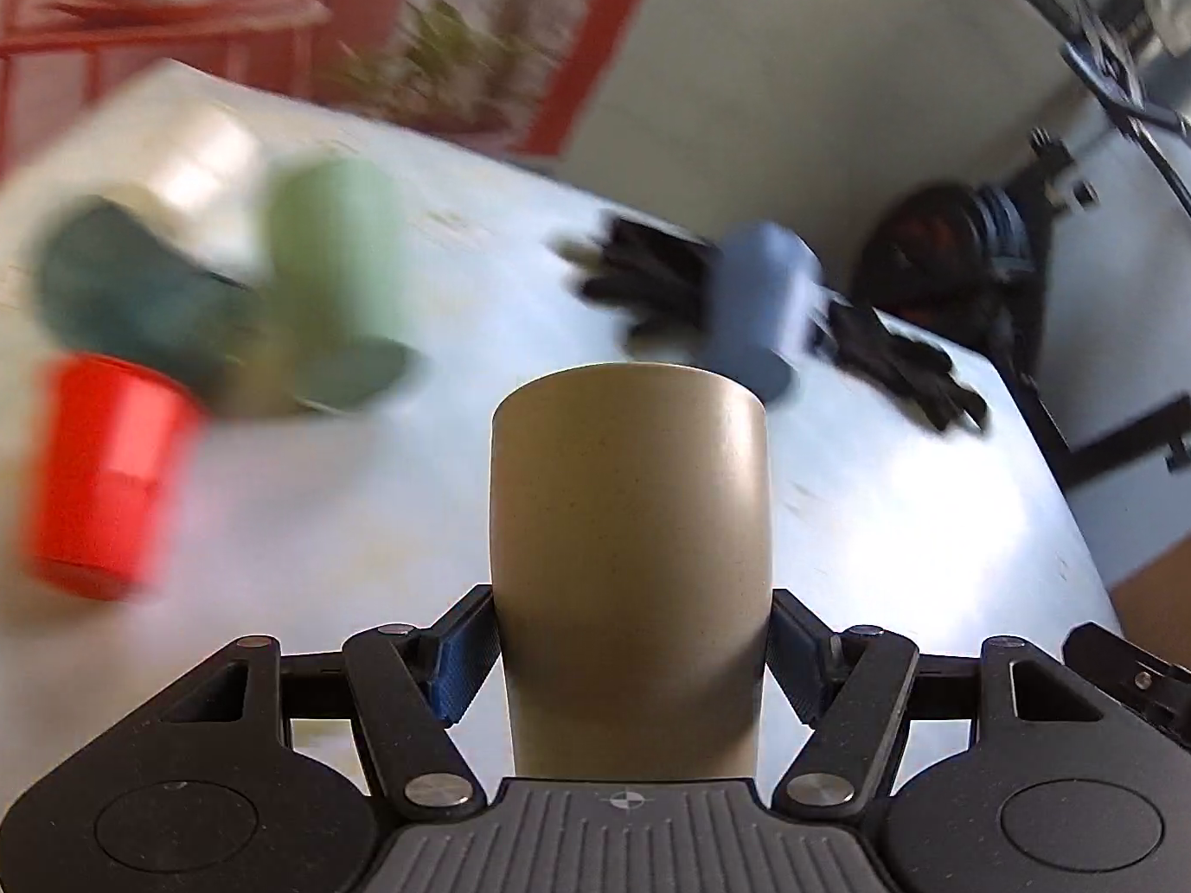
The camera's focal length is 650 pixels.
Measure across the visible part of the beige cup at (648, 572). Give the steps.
Physical size ≈ 5.6 cm
Edge pixels: (490, 572), (771, 572)
Size in pixels = 771 - 490 = 281 px
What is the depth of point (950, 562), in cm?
38.3
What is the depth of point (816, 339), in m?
0.46
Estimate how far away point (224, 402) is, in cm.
23.1
